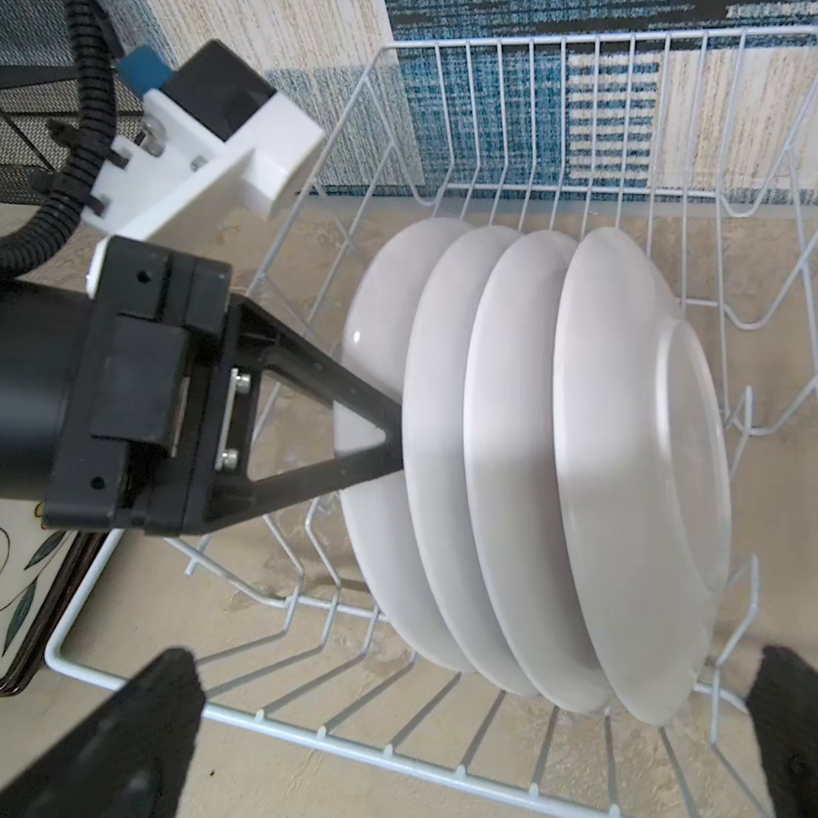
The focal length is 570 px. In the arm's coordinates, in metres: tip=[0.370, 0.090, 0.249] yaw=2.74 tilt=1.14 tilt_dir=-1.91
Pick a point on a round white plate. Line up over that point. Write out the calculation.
Round white plate: at (516, 523)
Where the gripper would land: (554, 799)
Gap right in the image ≈ 0.000 m
Gap up in the image ≈ 0.061 m
Image right, in the arm's axes = (cos(yaw), sin(yaw)) = (cos(2.74), sin(2.74)) = (-0.920, 0.391)
Image up, in the arm's axes = (-sin(yaw), cos(yaw)) = (-0.391, -0.920)
Move = gap right · image right + gap up · image up = 0.000 · (-0.920, 0.391) + 0.061 · (-0.391, -0.920) = (-0.024, -0.056) m
Goal = tip + move = (0.370, 0.090) + (-0.024, -0.056) = (0.346, 0.034) m
Length of the move = √((-0.024)² + (-0.056)²) = 0.061 m
Lined up already (within 0.02 m)? 0.061 ≥ 0.02, so no
